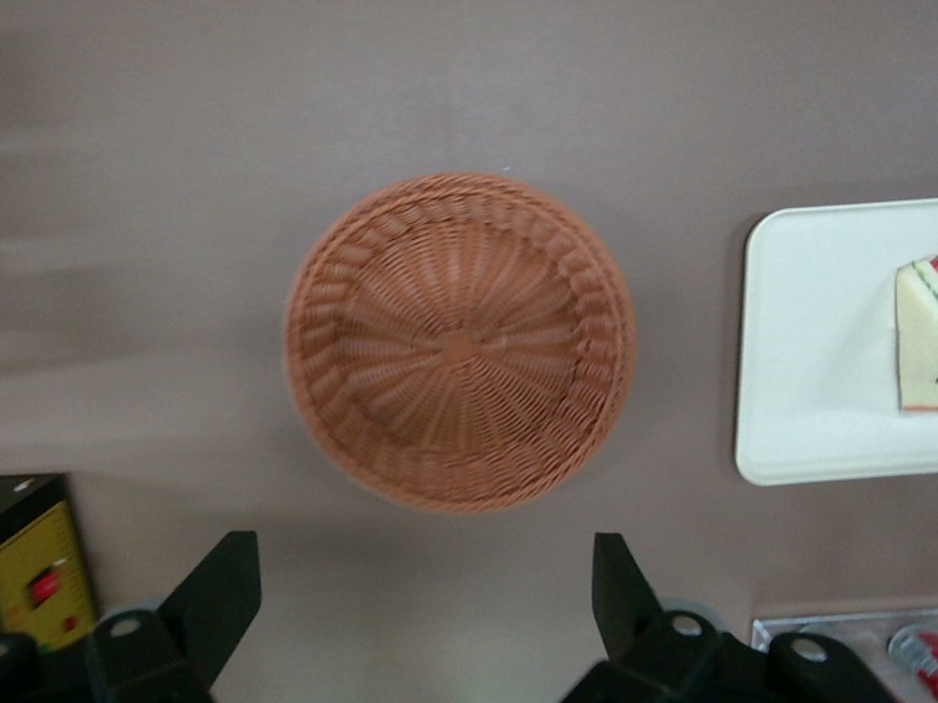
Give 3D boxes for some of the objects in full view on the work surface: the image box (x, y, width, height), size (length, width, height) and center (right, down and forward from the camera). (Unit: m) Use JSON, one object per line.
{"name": "round wicker basket", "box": [286, 173, 350, 340], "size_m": [0.282, 0.279, 0.059], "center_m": [-0.007, -0.003, 0.499]}

